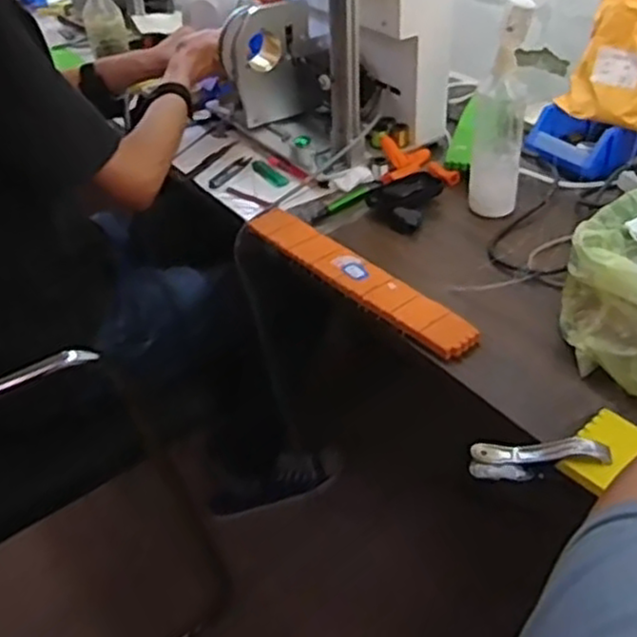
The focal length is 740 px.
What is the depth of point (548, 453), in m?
0.63
